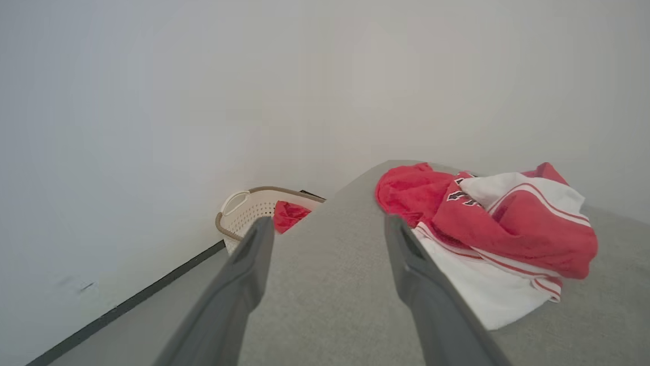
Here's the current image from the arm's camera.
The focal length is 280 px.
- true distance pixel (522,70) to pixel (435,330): 0.70 metres
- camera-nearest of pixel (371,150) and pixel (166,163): Pixel (166,163)
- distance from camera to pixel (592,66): 0.51 metres
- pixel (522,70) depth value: 0.58 metres
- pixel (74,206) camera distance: 0.50 metres
